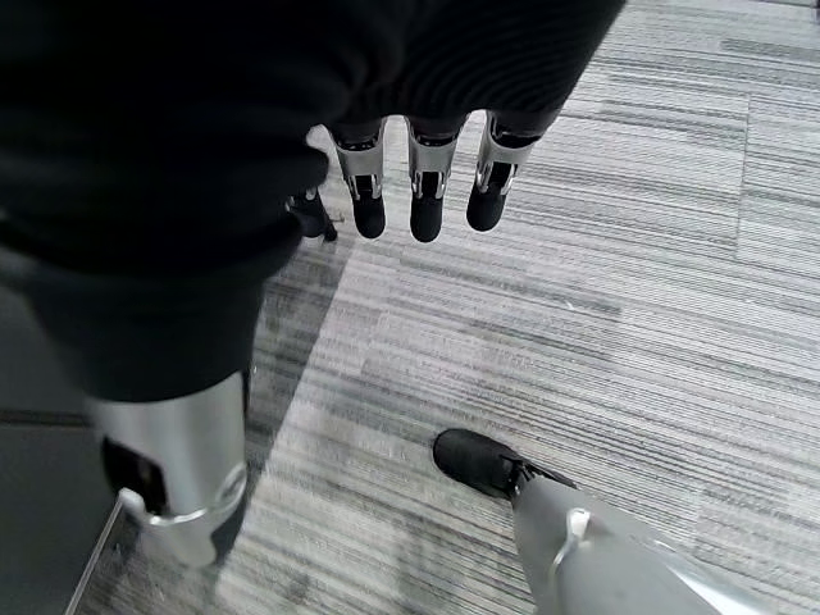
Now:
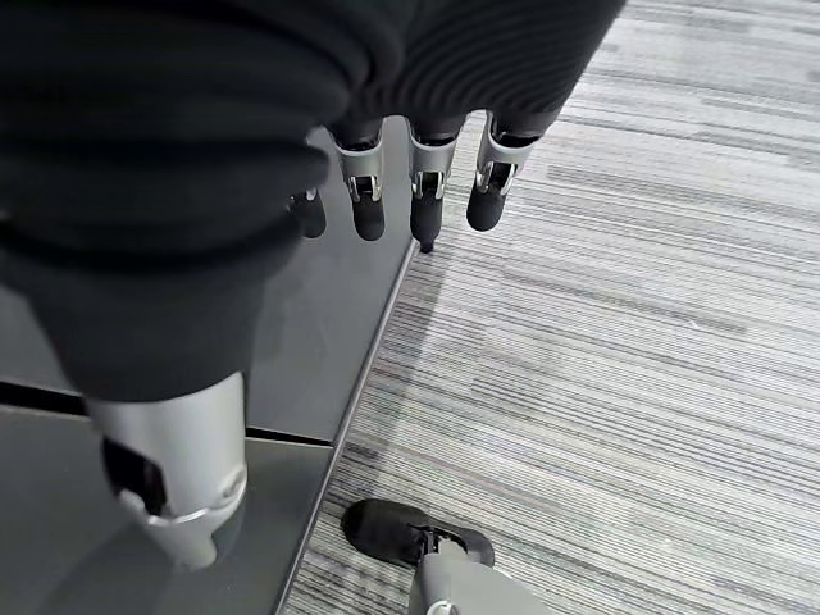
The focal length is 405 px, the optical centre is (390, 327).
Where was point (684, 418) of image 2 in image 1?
[551, 395]
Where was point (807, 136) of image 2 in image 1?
[713, 109]
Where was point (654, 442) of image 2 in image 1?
[520, 417]
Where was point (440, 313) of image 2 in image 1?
[339, 300]
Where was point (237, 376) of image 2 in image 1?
on the gripper
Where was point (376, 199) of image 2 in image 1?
on the gripper
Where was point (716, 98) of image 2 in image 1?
[624, 74]
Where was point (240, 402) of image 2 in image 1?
on the gripper
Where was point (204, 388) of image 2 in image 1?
on the gripper
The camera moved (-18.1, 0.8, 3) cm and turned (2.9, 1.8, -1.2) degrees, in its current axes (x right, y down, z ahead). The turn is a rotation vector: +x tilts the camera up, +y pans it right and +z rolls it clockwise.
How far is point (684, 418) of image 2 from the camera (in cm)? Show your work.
Same point in image 1: (551, 395)
Lens distortion: small
Without the rotation = (551, 395) rotated by (-2.9, -1.8, 1.2) degrees = (536, 419)
Parallax in x = 536 - 684 = -148 px
Pixels from centre = 536 - 390 = 146 px
Depth = (focal length * move right - pixels from centre * move ahead) / parallax = (405 * (-18.1) - 146 * 3) / (-148) = (-7330.5 - 438) / (-148) = -7768.5 / (-148) = 52.5 cm
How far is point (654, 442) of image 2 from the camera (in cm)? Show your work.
Same point in image 1: (520, 417)
Lens distortion: small
Without the rotation = (520, 417) rotated by (-2.9, -1.8, 1.2) degrees = (506, 440)
Parallax in x = 506 - 654 = -148 px
Pixels from centre = 506 - 390 = 116 px
Depth = (focal length * move right - pixels from centre * move ahead) / parallax = (405 * (-18.1) - 116 * 3) / (-148) = (-7330.5 - 348) / (-148) = -7678.5 / (-148) = 51.9 cm
